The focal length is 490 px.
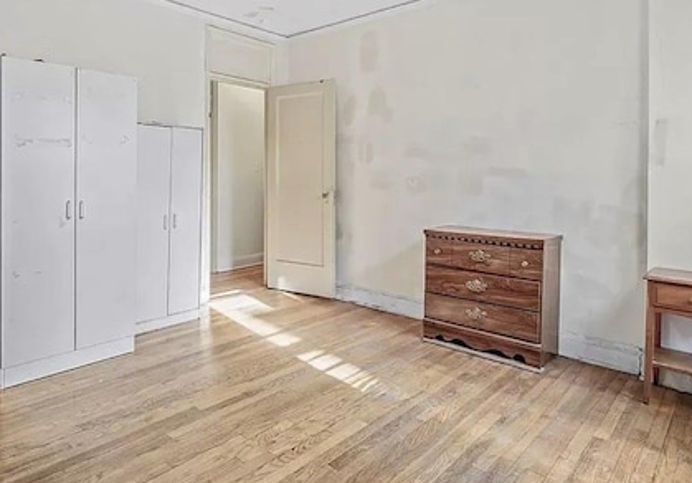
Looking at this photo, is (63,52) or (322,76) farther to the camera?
(322,76)

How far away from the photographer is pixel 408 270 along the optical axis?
179 inches

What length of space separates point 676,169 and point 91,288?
3649mm

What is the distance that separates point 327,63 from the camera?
488 cm

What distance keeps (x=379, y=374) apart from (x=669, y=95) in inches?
95.0

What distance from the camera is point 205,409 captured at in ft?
8.60

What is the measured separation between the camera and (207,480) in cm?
205

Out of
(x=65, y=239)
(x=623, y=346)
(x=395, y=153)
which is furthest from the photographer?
(x=395, y=153)

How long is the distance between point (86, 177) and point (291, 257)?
2.51 m

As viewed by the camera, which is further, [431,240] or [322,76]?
[322,76]

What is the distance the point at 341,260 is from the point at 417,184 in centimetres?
113

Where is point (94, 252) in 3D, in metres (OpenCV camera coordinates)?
(-1.64, 0.07, 3.04)

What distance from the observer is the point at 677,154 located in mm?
3160

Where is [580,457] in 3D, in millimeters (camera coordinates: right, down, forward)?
(1018, 943, 2464)

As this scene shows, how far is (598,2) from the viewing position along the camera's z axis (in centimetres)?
341

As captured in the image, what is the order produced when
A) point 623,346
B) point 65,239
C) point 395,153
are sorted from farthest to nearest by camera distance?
1. point 395,153
2. point 623,346
3. point 65,239

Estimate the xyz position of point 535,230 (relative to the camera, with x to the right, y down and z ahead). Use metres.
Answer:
(1.35, -0.10, 3.83)

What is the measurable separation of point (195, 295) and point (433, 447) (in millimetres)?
2407

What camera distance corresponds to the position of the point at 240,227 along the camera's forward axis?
263 inches

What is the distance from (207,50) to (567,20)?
295 cm

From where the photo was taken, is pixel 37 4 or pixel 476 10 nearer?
pixel 37 4

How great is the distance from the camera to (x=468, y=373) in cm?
335

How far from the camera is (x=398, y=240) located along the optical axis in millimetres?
4594
